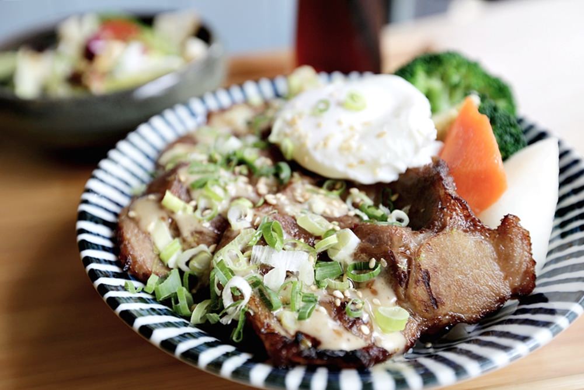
[request] Give the depth of the grilled pork slice at pixel (415, 273) relative to the camera.
A: 13.6 cm B: 59.1 cm C: 28.4 cm D: 6.5 cm
[reply] C
[request] Is the chopped scallion garnish at pixel (361, 271) nearer to the camera than the poached egg, or the other way round?
A: the chopped scallion garnish B: the poached egg
[reply] A
[request] Of the steamed broccoli floret at pixel (455, 80) and the carrot slice at pixel (475, 158), which lies nearer to the camera?
A: the carrot slice B: the steamed broccoli floret
[reply] A
[request] How far off is the spot at (16, 158) from whoever took this picture?
A: 45.4 cm B: 23.6 cm
[reply] A
